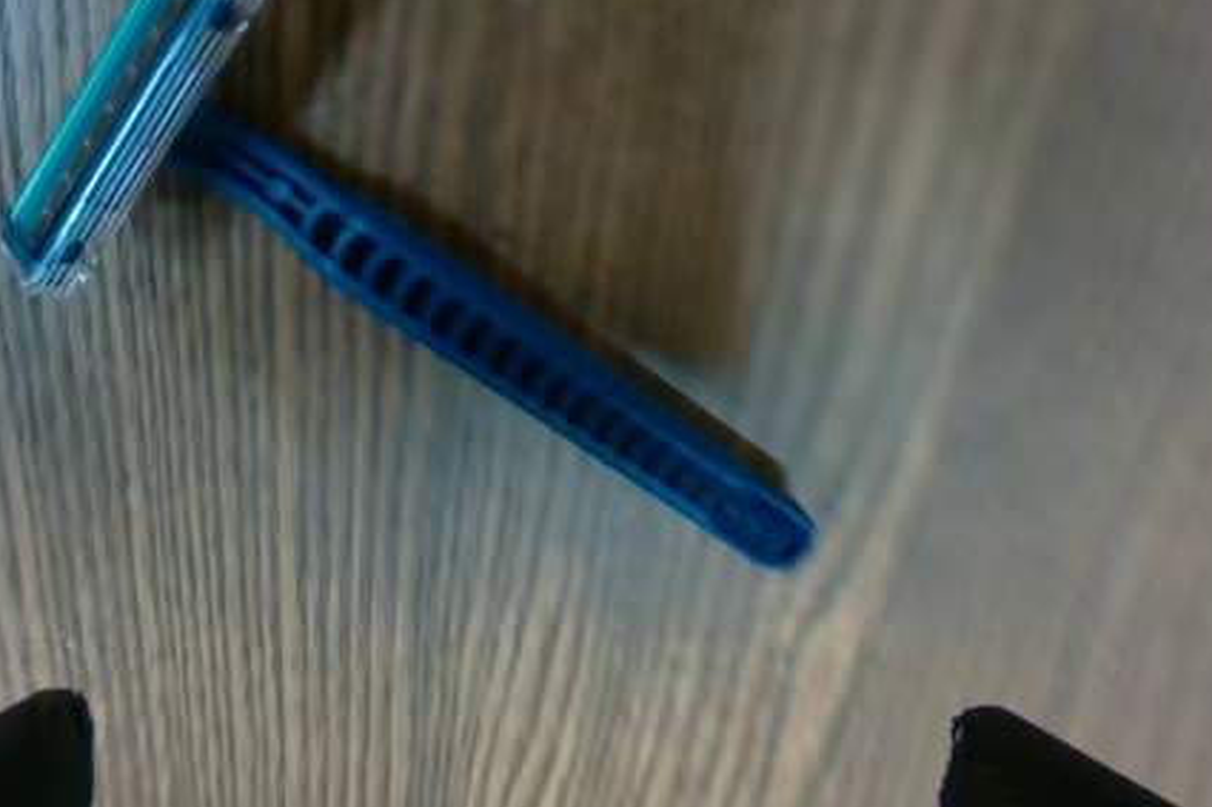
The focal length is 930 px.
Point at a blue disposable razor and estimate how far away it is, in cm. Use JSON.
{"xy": [138, 118], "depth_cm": 9.3}
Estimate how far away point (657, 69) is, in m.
0.11
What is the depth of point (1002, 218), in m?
0.13
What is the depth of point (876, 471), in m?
0.15
